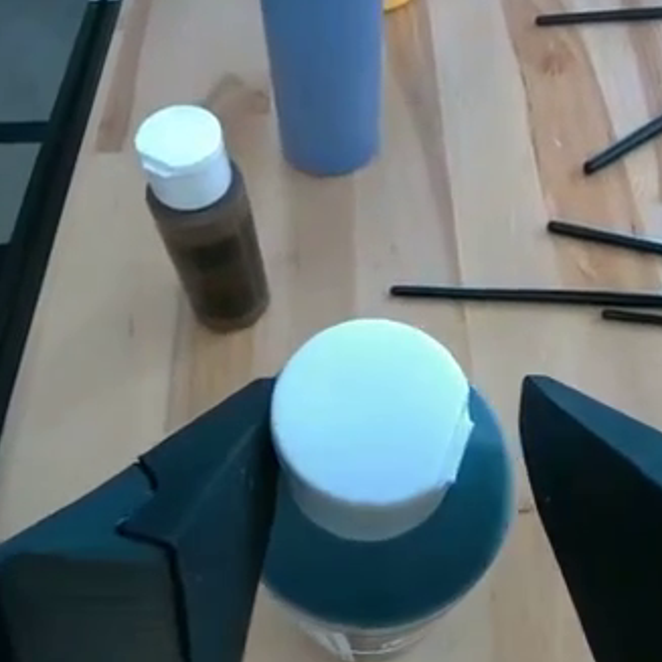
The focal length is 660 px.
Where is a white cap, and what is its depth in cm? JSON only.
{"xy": [371, 426], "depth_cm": 8.6}
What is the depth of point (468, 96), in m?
0.351
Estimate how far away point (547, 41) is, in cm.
37.2
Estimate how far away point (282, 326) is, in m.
0.279
